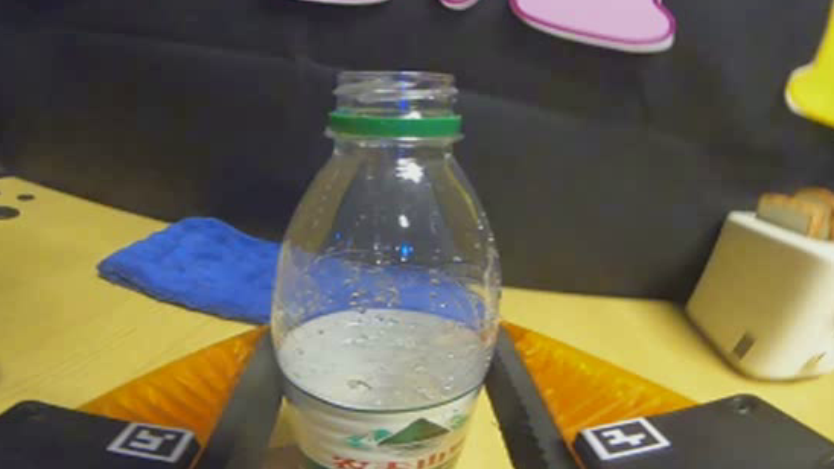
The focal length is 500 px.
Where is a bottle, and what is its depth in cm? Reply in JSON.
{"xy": [390, 270], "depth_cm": 11.7}
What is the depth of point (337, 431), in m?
0.12
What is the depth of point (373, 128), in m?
0.12
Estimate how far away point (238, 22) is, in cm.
55.1
